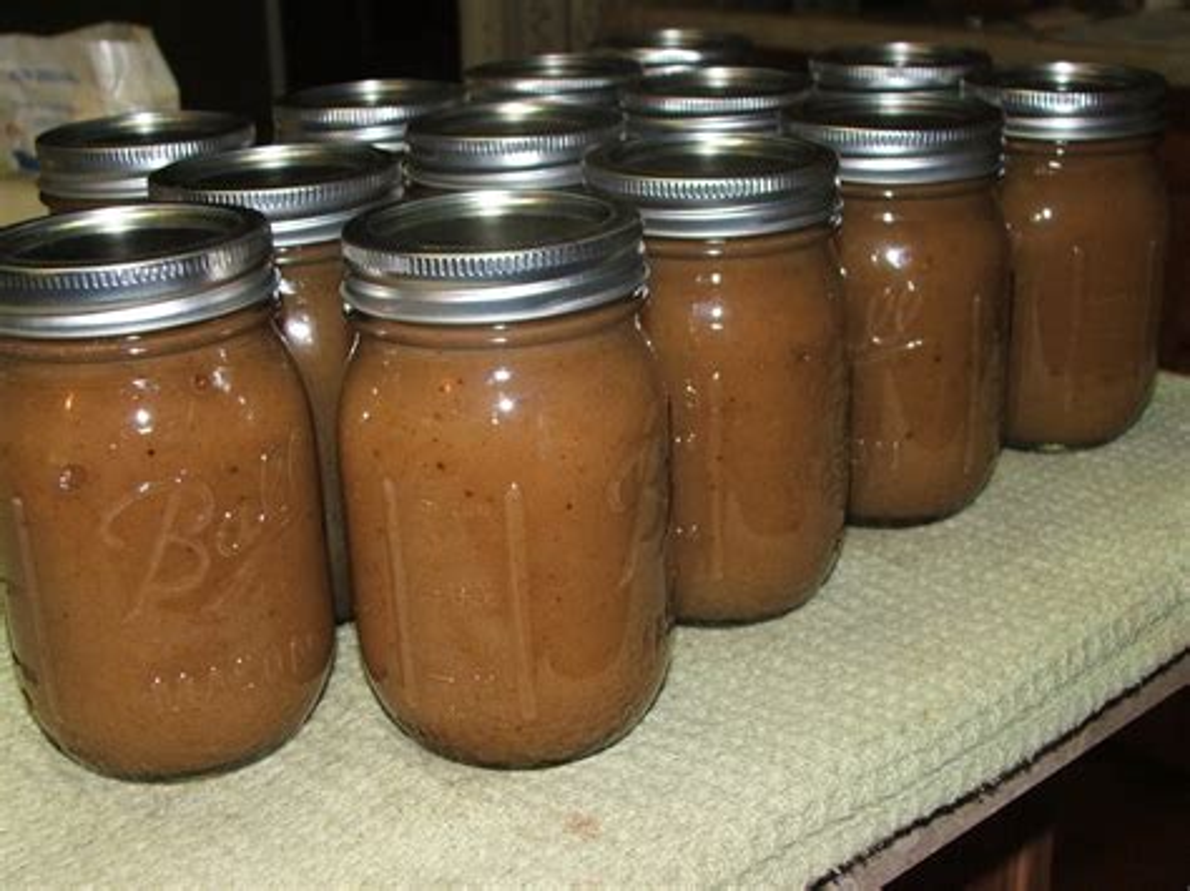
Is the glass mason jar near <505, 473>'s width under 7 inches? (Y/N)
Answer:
Y
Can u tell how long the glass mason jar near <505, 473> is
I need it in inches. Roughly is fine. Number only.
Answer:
5
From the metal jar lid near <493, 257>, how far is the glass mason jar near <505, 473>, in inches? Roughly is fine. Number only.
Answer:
2
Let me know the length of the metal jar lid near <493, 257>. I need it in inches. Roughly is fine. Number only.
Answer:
3
